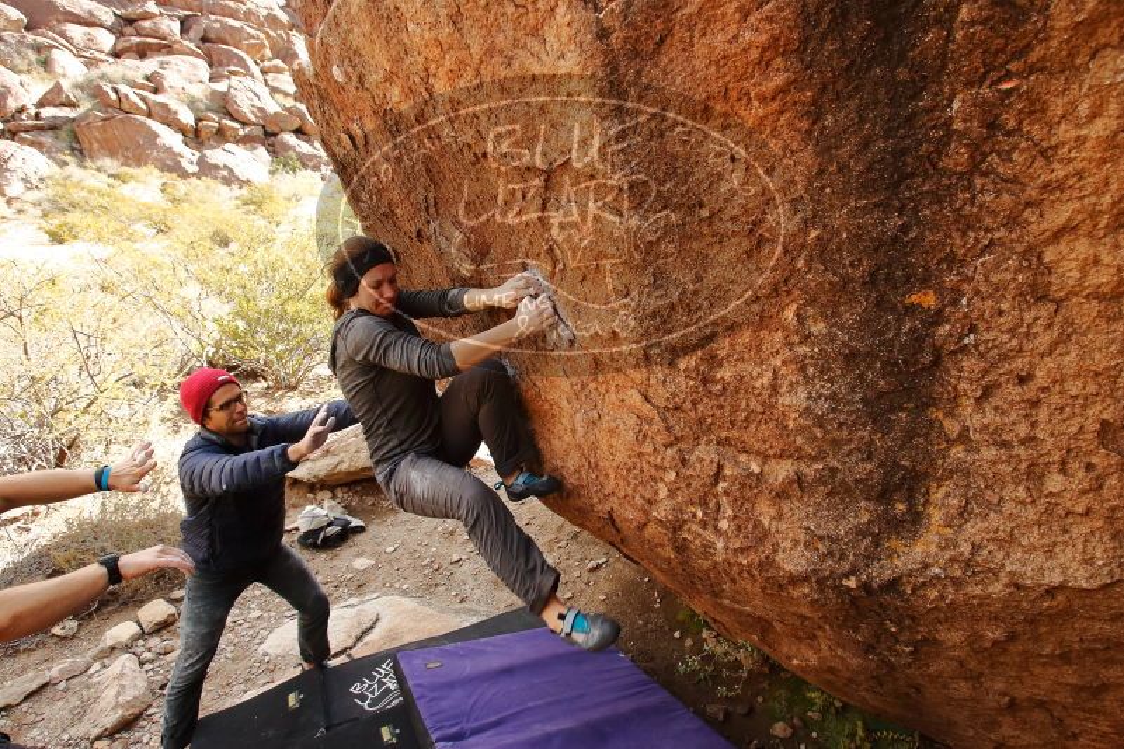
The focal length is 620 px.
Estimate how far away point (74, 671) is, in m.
3.720
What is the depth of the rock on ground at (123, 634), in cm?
391.5
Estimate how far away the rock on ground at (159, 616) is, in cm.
404.3
